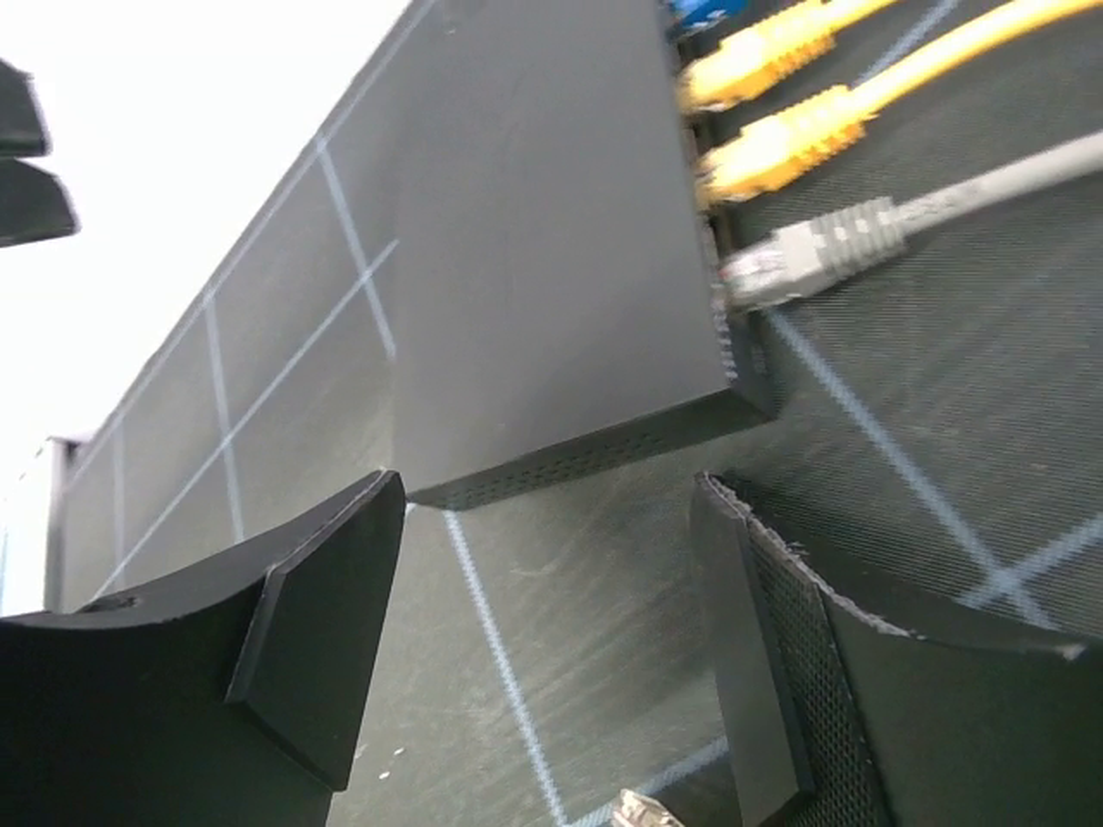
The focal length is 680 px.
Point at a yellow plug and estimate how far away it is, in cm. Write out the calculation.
Pixel: (783, 145)
Edge pixels: (764, 119), (794, 179)
Size in the image = √((794 − 764)² + (179 − 119)²) = 67 px
Real size ≈ 1.5 cm
Distance from the camera = focal length × real size / size in the image = 680 × 1.5 / 67 = 15.2 cm
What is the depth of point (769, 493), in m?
0.14
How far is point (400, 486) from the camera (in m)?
0.14
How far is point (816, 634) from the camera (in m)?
0.08
